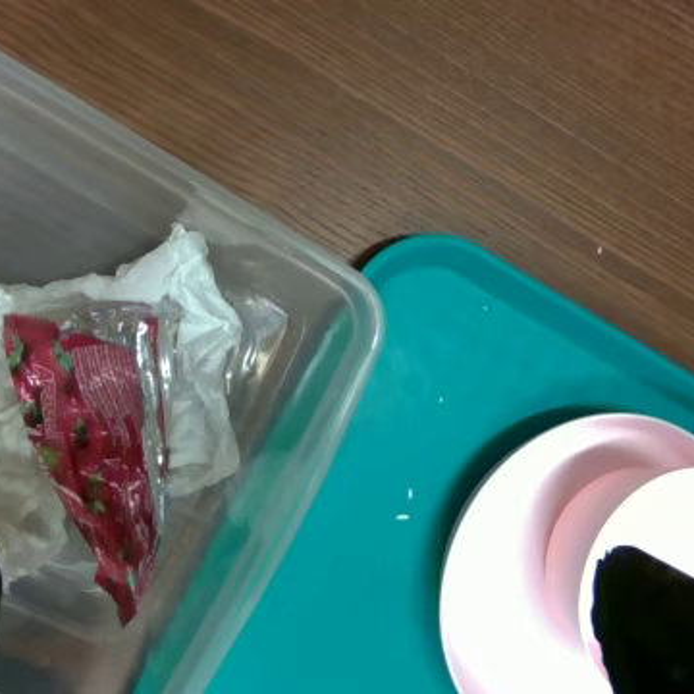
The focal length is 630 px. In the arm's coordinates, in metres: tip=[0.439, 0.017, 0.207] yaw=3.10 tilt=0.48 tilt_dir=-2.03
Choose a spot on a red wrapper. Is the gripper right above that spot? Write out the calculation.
Red wrapper: pixel (89, 373)
Where the gripper would land: (211, 417)
Gap right in the image ~ -0.048 m
Gap up in the image ~ 0.021 m
Image right, in the arm's axes = (cos(yaw), sin(yaw)) = (cos(3.10), sin(3.10)) = (-0.999, 0.042)
Image up, in the arm's axes = (-sin(yaw), cos(yaw)) = (-0.042, -0.999)
Move = gap right * image right + gap up * image up = -0.048 * (-0.999, 0.042) + 0.021 * (-0.042, -0.999) = (0.047, -0.023) m
Target = tip + move = (0.439, 0.017) + (0.047, -0.023) = (0.486, -0.006) m
Length of the move = sqrt(0.047**2 + (-0.023)**2) = 0.052 m
Lined up (within 0.02 m)? 0.052 >= 0.02, so no
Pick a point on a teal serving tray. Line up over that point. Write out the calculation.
Teal serving tray: pixel (504, 363)
Where the gripper would land: (211, 417)
Gap right in the image ~ 0.154 m
Gap up in the image ~ 0.021 m
Image right, in the arm's axes = (cos(yaw), sin(yaw)) = (cos(3.10), sin(3.10)) = (-0.999, 0.042)
Image up, in the arm's axes = (-sin(yaw), cos(yaw)) = (-0.042, -0.999)
Move = gap right * image right + gap up * image up = 0.154 * (-0.999, 0.042) + 0.021 * (-0.042, -0.999) = (-0.155, -0.015) m
Target = tip + move = (0.439, 0.017) + (-0.155, -0.015) = (0.284, 0.002) m
Length of the move = sqrt((-0.155)**2 + (-0.015)**2) = 0.156 m
Lined up before the move (within 0.02 m)? 0.156 >= 0.02, so no
